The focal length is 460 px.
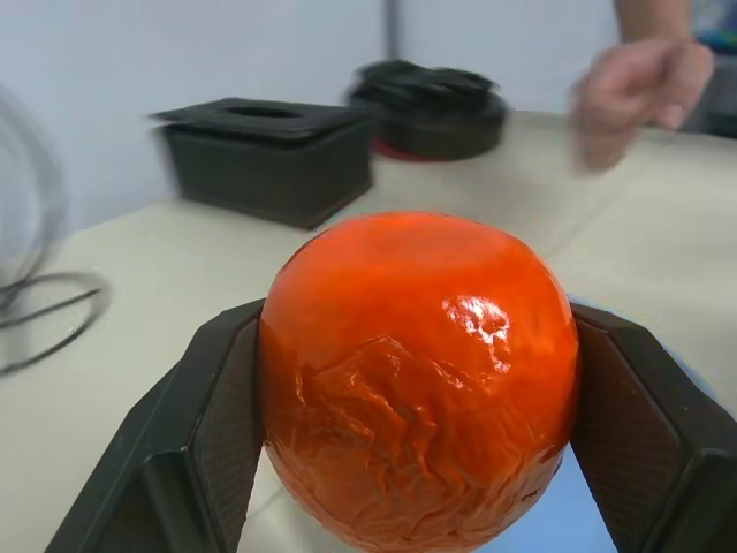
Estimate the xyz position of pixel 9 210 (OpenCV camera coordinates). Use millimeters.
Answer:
(-361, -68, 450)

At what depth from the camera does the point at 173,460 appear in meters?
0.057

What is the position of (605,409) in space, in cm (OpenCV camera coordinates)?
(3.9, 2.2, 7.4)

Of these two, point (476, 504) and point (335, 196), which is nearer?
point (476, 504)

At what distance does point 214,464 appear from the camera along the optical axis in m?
0.063

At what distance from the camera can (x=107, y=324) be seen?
1.119 feet

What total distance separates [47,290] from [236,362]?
40.2cm

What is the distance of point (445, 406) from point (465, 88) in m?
0.596

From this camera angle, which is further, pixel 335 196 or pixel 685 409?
pixel 335 196

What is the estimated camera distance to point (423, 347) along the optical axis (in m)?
0.067

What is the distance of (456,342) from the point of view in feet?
0.222

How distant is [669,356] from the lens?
69mm

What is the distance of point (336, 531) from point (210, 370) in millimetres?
39

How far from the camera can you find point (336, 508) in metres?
0.077

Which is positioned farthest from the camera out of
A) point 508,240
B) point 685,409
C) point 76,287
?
point 76,287

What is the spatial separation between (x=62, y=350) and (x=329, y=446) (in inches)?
12.81

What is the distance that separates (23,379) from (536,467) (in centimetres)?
34.2

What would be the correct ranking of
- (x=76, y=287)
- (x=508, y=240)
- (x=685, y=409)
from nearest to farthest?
1. (x=685, y=409)
2. (x=508, y=240)
3. (x=76, y=287)

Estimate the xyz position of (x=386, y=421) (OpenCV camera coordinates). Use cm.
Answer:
(0.3, 2.1, 6.8)

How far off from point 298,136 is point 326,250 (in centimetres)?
35.4

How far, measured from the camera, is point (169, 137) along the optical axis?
0.483 meters

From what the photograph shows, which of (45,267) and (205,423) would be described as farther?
(45,267)

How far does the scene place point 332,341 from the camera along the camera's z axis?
0.231 feet
